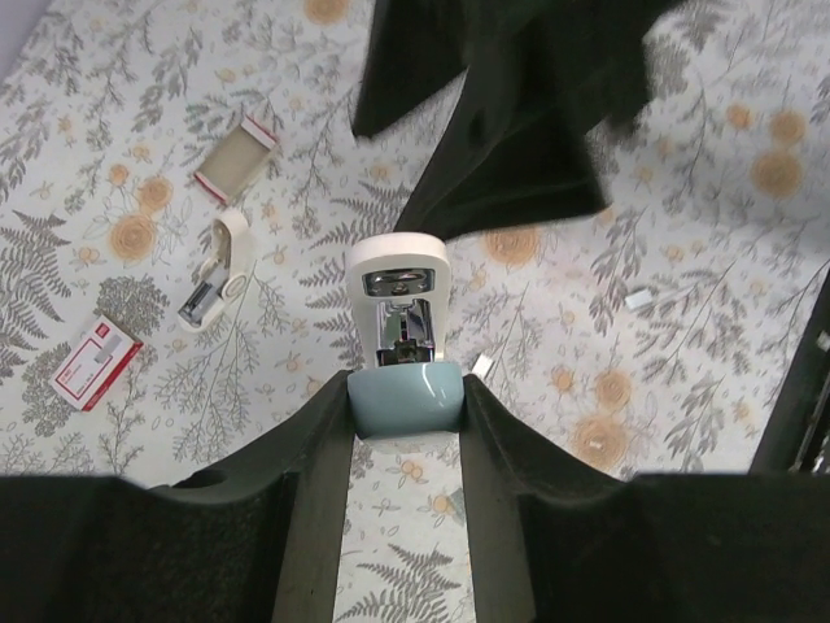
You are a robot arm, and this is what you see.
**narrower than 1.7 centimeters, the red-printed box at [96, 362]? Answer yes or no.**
No

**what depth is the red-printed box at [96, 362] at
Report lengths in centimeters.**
39.4 centimeters

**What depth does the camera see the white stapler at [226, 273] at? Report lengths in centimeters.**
39.2 centimeters

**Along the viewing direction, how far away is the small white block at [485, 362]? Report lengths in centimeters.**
39.1 centimeters

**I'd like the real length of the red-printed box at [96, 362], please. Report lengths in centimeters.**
6.9 centimeters

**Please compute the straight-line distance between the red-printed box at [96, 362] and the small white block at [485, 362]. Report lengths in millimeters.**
306 millimeters

